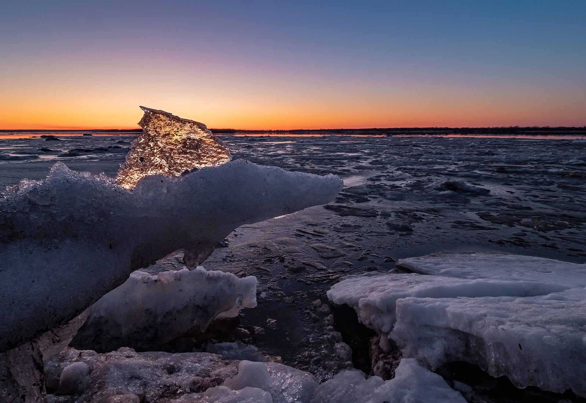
The length of the white ice crust seen at (164, 306) is about 0.71 m.
